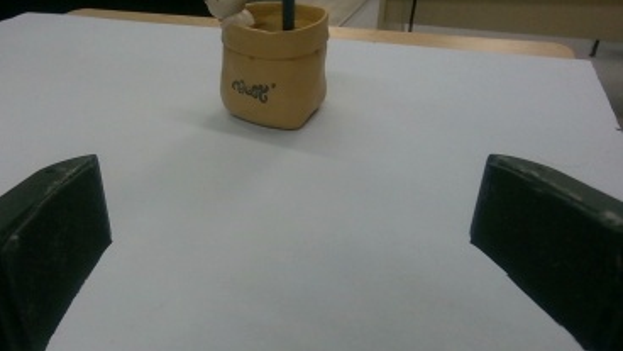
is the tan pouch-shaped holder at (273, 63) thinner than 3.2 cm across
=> No
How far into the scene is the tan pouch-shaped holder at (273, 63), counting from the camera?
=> 254 mm
